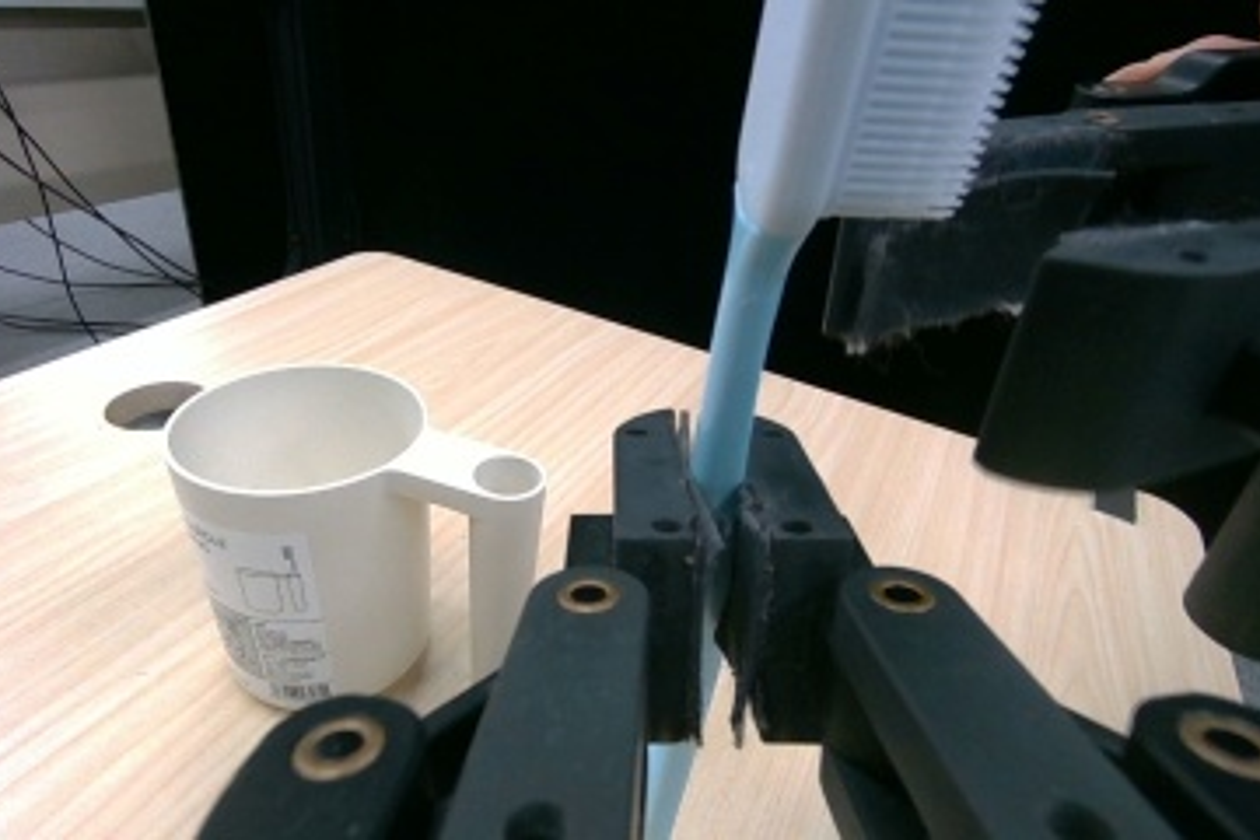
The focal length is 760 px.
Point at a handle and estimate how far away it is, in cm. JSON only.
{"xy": [460, 474], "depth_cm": 21.5}
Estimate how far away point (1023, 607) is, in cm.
34.2
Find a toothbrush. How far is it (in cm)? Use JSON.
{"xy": [880, 75], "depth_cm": 6.6}
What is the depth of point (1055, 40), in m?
0.740
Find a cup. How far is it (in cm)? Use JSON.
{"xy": [313, 463], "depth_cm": 27.3}
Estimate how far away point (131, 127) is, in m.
1.401
